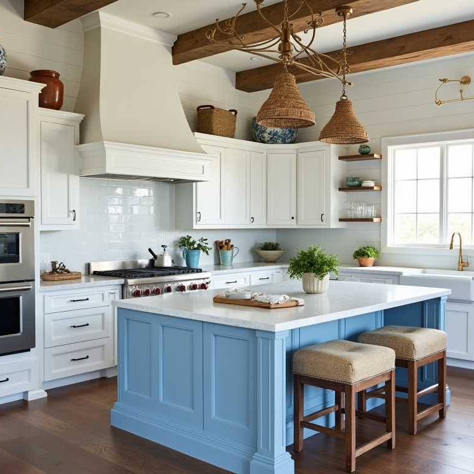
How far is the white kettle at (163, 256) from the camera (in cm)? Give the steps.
Opposite edges: (163, 244), (163, 267)
True size ≈ 23.3 cm
Size in the image = 267 - 244 = 23 px
Focal length ≈ 560 px
Depth = focal length × true size / size in the image = 560 × 23.3 / 23 = 567.3 cm
